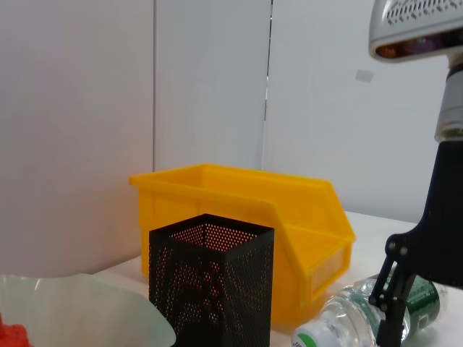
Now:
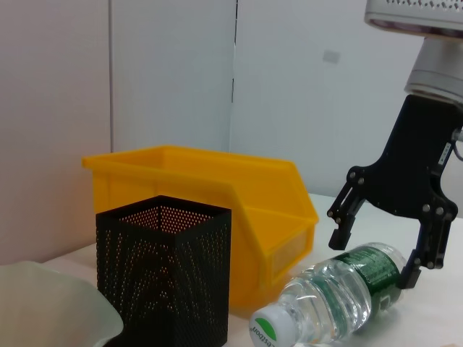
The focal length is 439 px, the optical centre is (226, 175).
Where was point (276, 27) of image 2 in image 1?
[310, 47]
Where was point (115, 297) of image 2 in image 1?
[167, 311]
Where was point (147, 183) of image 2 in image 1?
[190, 201]
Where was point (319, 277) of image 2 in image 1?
[358, 295]
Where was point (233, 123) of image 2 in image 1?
[266, 140]
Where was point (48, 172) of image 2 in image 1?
[97, 189]
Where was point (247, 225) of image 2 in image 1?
[287, 243]
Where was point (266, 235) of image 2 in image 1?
[303, 252]
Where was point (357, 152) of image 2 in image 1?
[392, 170]
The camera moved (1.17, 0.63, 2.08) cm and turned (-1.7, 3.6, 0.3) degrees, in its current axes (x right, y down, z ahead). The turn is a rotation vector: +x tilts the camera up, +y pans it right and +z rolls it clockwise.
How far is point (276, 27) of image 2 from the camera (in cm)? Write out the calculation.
Same point in image 1: (310, 47)
Lens distortion: small
With the camera's turn undone = (310, 47) rotated by (1.7, -3.6, -0.3) degrees = (282, 34)
Shift in y = 34 - 27 = 7 px, too small to triangulate
Estimated depth ≈ 85.0 cm
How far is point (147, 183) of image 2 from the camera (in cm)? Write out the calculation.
Same point in image 1: (190, 201)
Lens distortion: small
With the camera's turn undone = (190, 201) rotated by (1.7, -3.6, -0.3) degrees = (162, 188)
Shift in x = 162 - 147 = 15 px
Pixels from centre = 162 - 226 = -64 px
Depth = (focal length * move right - pixels from centre * move ahead) / shift = (439 * 1.17 - (-64) * 2.08) / 15 = (513.63 - (-133.12)) / 15 = 646.75 / 15 = 43.1 cm
